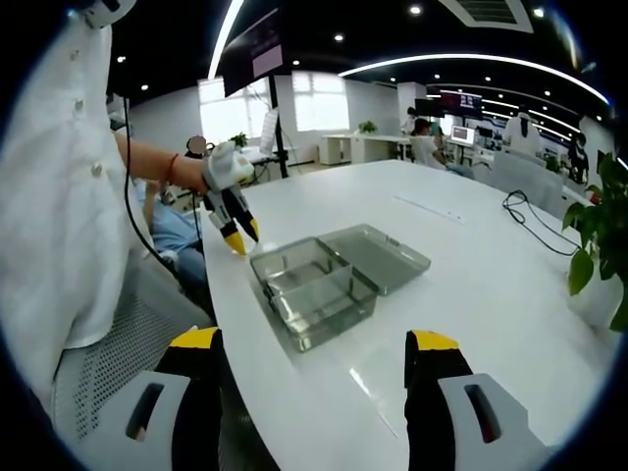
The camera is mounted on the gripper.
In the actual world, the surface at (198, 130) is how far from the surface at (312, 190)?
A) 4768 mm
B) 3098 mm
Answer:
A)
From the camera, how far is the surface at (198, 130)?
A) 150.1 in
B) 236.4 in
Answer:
A)
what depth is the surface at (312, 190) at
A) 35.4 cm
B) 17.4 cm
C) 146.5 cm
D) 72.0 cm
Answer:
D)
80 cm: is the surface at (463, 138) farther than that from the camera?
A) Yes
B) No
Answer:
A)
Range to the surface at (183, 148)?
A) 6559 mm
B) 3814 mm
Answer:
B)
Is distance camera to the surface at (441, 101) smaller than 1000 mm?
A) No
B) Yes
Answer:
A)
